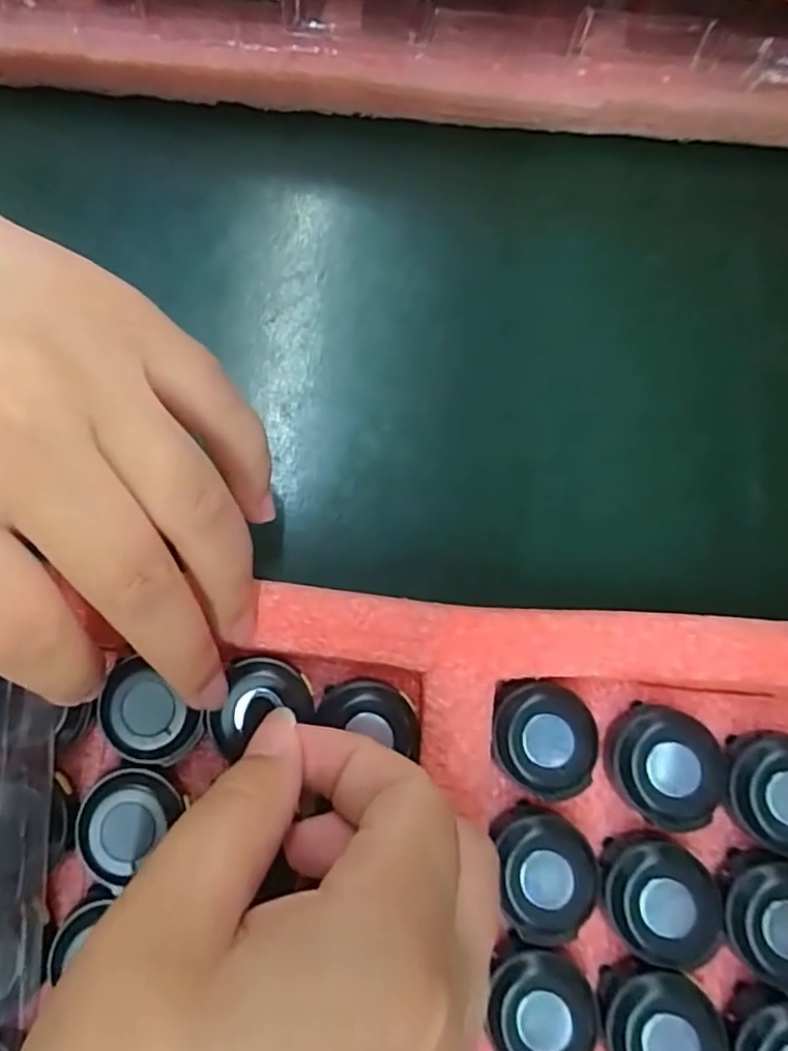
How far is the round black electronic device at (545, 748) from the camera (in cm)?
18.0
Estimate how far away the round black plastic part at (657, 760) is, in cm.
17.9
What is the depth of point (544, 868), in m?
0.168
